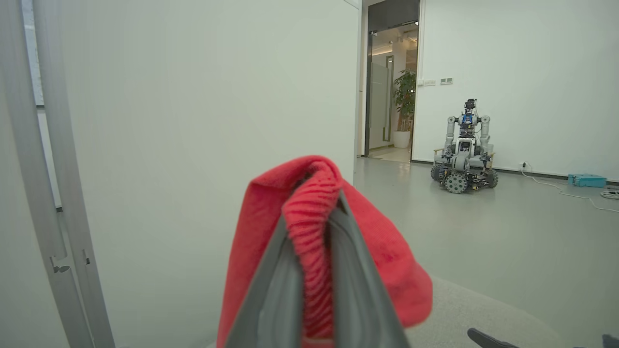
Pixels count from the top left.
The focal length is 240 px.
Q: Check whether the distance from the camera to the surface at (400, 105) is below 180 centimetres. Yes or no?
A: No.
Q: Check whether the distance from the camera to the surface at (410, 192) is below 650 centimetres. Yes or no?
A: Yes.
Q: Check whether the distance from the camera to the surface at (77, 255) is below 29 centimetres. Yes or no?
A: No.
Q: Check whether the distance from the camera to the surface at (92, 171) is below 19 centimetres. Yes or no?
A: No.
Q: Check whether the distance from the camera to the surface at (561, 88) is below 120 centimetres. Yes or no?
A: No.
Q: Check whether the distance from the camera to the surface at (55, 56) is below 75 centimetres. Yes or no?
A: Yes.
